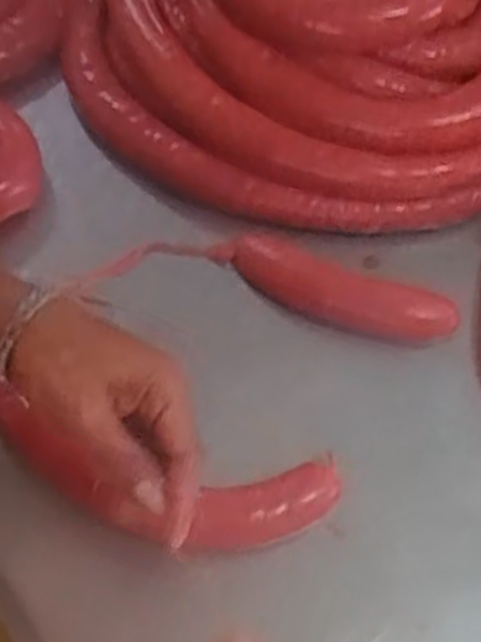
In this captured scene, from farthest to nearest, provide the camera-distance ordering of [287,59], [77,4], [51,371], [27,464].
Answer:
[77,4] → [287,59] → [27,464] → [51,371]

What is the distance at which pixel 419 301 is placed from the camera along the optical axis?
0.625m

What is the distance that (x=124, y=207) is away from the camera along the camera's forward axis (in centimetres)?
66.4

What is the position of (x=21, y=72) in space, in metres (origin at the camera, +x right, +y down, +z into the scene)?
(-0.170, -0.193, 0.698)

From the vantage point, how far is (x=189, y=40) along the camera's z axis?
0.673 meters

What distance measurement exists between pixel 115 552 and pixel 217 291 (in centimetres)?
18.9

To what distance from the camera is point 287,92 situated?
0.637 meters

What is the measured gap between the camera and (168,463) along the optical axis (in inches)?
17.60

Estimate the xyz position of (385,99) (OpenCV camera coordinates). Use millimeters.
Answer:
(101, -155, 643)

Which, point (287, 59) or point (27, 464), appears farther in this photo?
point (287, 59)

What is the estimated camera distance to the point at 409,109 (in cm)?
63.4

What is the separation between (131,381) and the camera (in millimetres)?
444

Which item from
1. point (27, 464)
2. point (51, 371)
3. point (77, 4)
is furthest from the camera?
point (77, 4)

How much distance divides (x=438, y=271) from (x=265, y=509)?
0.239 meters

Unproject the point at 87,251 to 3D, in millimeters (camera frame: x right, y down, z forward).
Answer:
(-110, -50, 646)

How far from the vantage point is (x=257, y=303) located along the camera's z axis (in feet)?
2.076

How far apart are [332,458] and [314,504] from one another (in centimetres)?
3.9

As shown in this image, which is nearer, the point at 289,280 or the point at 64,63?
the point at 289,280

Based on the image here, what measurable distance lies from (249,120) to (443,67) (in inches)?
5.69

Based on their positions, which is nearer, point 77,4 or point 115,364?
point 115,364

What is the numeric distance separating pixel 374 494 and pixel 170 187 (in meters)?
0.267

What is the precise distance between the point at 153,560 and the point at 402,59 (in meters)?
0.376

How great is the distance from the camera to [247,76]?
2.122 feet
